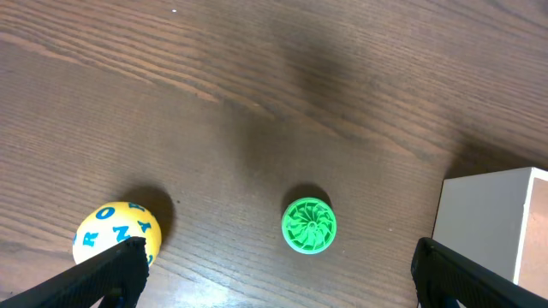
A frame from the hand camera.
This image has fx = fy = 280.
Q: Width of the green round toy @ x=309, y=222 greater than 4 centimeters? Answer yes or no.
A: Yes.
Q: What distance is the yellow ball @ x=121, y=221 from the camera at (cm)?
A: About 21.9 centimeters.
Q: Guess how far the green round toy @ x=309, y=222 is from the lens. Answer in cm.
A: About 25.7 centimeters.
